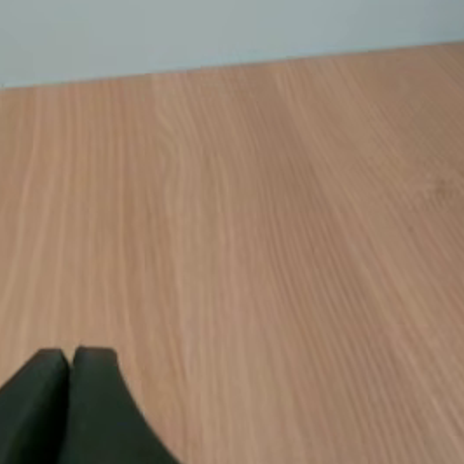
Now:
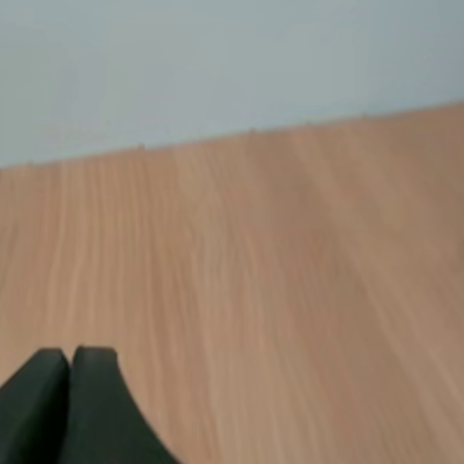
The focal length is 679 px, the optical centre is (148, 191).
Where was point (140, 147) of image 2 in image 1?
[116, 75]
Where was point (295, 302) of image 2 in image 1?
[267, 233]
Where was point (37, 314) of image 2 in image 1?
[6, 238]
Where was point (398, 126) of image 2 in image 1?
[379, 63]
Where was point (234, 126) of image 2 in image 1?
[213, 57]
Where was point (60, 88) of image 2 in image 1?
[35, 9]
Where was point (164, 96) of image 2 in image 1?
[143, 23]
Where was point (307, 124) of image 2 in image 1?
[288, 58]
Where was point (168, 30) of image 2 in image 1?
out of view
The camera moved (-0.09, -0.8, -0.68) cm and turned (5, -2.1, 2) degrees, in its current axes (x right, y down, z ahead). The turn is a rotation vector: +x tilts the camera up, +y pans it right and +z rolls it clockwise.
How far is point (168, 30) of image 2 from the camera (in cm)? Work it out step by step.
In image 1: out of view, so can't triangulate
Depth by eye ≈ 45.5 cm
